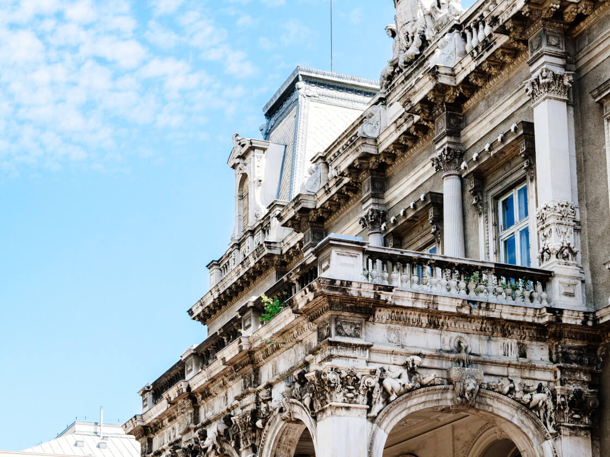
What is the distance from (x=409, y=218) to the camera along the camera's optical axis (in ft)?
89.3

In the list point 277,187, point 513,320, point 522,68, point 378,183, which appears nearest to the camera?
point 513,320

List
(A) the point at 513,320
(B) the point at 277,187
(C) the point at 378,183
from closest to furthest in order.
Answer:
(A) the point at 513,320
(C) the point at 378,183
(B) the point at 277,187

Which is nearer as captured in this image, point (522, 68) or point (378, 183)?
point (522, 68)

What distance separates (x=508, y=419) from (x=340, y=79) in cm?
2490

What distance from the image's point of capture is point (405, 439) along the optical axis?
85.9 feet

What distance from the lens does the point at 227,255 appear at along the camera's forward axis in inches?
1575

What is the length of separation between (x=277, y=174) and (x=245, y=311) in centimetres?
1651

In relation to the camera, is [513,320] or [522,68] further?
[522,68]

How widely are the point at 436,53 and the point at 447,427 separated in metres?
8.56

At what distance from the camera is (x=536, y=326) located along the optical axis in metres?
19.9

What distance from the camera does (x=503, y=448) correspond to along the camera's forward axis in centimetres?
2432

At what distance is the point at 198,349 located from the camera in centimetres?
2642

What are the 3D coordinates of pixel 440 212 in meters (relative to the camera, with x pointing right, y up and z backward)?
(3.07, 0.36, -26.21)

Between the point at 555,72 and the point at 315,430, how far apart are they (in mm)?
8316

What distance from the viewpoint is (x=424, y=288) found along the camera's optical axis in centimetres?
1970

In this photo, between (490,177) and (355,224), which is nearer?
(490,177)

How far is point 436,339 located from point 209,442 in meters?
6.99

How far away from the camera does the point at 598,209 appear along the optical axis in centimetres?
2086

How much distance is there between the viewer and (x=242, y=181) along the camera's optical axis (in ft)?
135

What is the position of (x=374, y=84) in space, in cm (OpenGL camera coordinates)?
(258, 539, -4309)

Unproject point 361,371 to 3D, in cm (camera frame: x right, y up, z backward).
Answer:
(92, -233, -1883)

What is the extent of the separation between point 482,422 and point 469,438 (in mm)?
541
